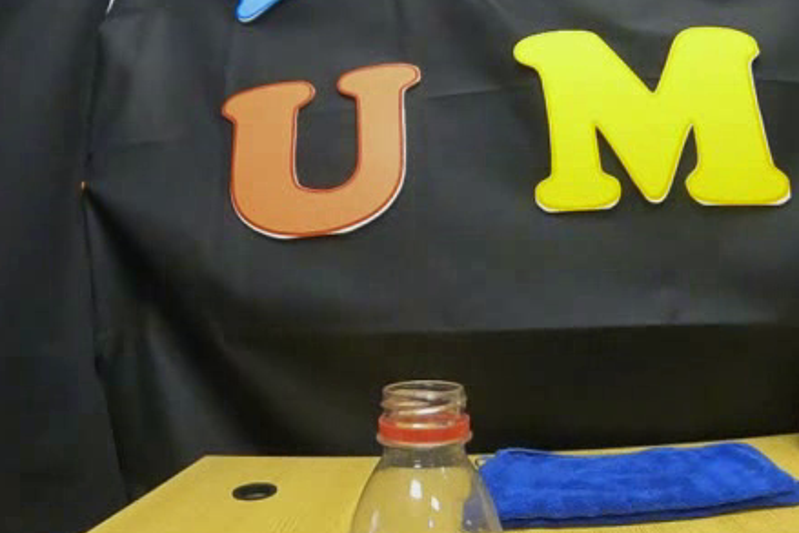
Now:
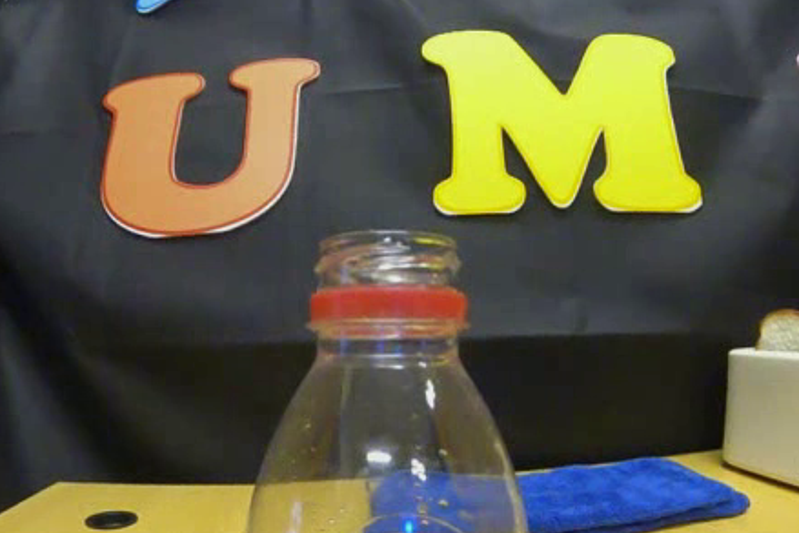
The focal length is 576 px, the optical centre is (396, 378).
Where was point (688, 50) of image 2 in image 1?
[772, 39]
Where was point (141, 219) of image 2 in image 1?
[269, 222]
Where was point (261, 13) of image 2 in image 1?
[357, 18]
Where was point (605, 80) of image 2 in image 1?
[691, 76]
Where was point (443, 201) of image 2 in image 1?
[544, 199]
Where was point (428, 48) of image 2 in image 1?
[520, 49]
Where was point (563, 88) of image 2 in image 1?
[651, 85]
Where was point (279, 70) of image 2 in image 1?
[382, 75]
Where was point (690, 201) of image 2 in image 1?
[779, 193]
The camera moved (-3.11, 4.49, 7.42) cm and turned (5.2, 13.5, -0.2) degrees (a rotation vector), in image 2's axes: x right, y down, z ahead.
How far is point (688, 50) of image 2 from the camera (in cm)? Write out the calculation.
In image 1: (772, 39)
Lens distortion: too large to triangulate
Depth ≈ 61.1 cm
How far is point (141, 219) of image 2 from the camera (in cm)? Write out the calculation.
In image 1: (269, 222)
Lens distortion: too large to triangulate
Depth ≈ 62.6 cm
